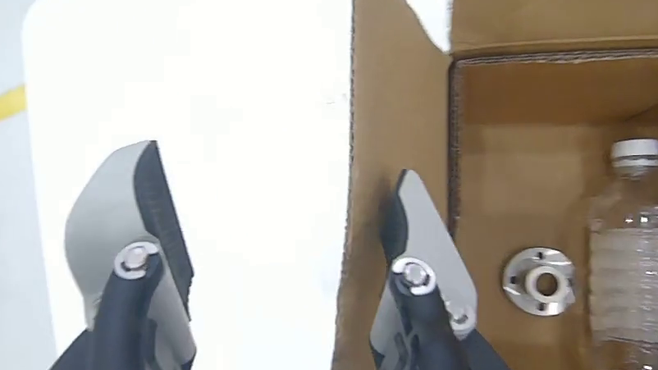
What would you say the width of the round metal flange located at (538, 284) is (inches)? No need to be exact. 2
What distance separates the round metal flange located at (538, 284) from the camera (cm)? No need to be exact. 31
